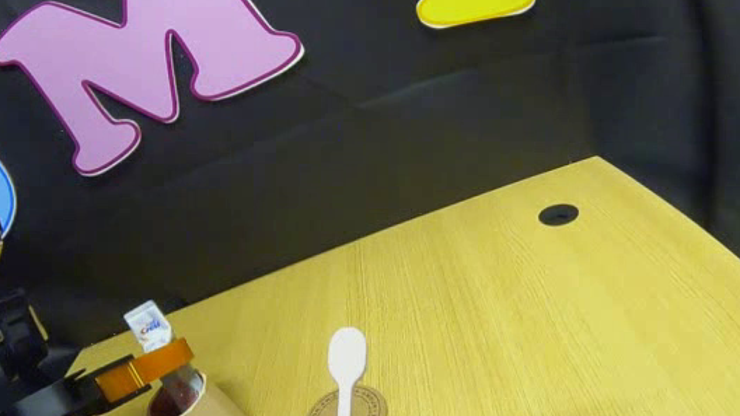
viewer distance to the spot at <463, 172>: 68 centimetres.
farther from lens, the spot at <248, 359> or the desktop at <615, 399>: The spot at <248, 359>.
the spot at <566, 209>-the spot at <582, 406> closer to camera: The spot at <582, 406>.
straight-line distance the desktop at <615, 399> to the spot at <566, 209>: 34 centimetres.
